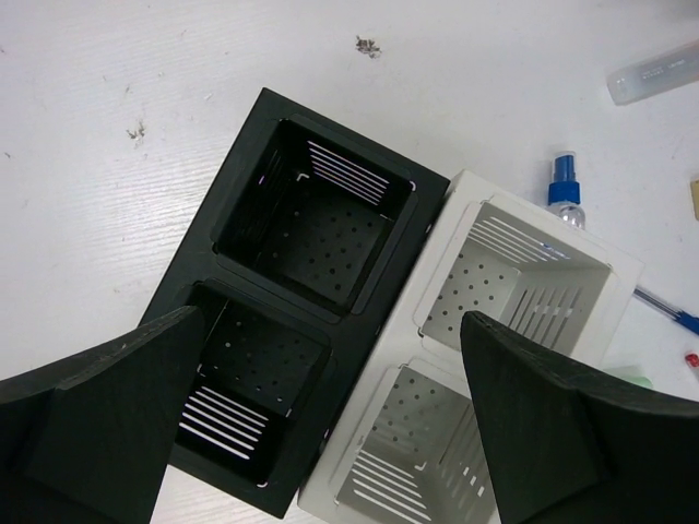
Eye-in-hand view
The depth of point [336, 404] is 8 inches.
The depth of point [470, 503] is 9 inches.
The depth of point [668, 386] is 13 inches.
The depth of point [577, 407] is 3 inches.
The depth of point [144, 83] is 13 inches.
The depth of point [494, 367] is 5 inches.
